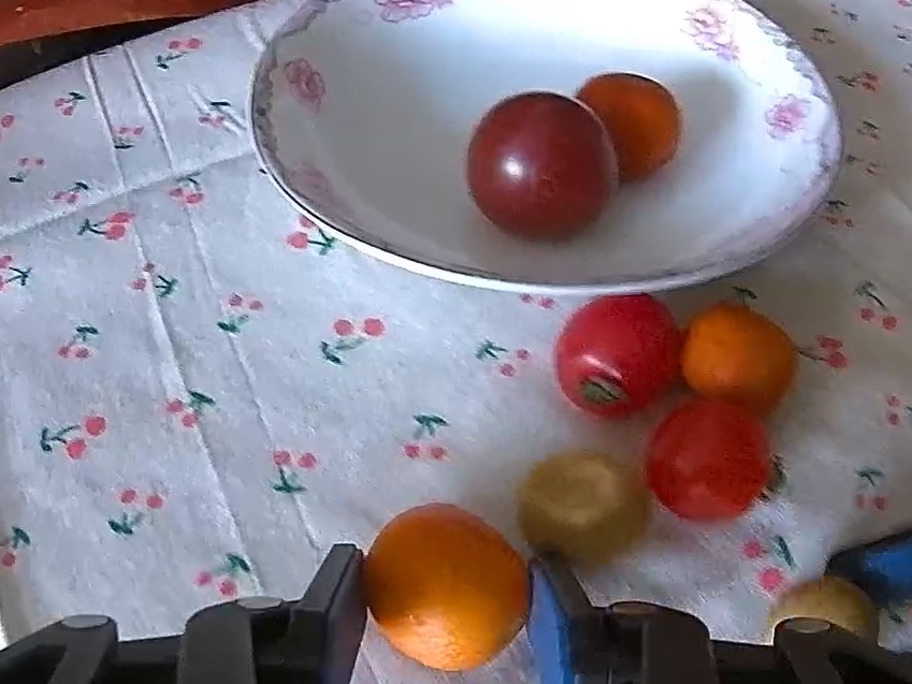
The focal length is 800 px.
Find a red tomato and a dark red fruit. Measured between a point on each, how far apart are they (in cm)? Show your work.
Red tomato: at (708, 459), depth ≈ 16.9 cm
Dark red fruit: at (541, 163), depth ≈ 19.9 cm
Gap in the image plane ≈ 8.0 cm
Depth gap = 19.9 − 16.9 = 3.0 cm
Straight-line distance = √(gap in the image plane² + depth gap²) = √(8.0² + 3.0²) = 8.5 cm
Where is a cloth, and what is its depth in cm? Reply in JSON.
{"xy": [67, 389], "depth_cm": 20.2}
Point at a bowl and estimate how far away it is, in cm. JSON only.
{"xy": [400, 88], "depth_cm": 26.6}
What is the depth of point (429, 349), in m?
0.212
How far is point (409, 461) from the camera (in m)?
0.193
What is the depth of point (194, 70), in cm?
27.4
